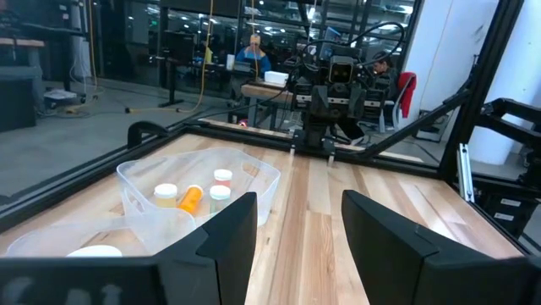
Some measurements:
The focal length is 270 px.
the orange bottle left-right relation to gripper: left
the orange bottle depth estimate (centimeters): 41.0
